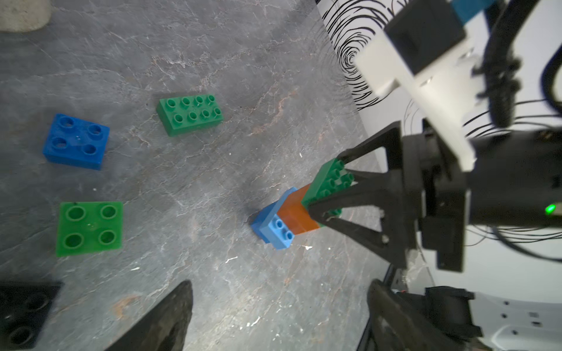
**The green square brick at (90, 222) is the target. How far do I shift sideways and vertically to align? A rough figure will do.**
13 centimeters left, then 0 centimeters up

**Is the blue brick at (77, 139) positioned to the left or right of the gripper in this frame?**
left

**Distance from the jaw tips to the blue brick at (77, 139) along the approach axis? A rough figure will do.**
9 centimeters

**What's the depth of the green square brick at (90, 222) in this frame? A rough figure will do.**
13 centimeters

**I'm the arm. In my wrist camera, how far is the blue brick at (77, 139) above or below where I'm pointing? A rough figure will do.**
4 centimeters up

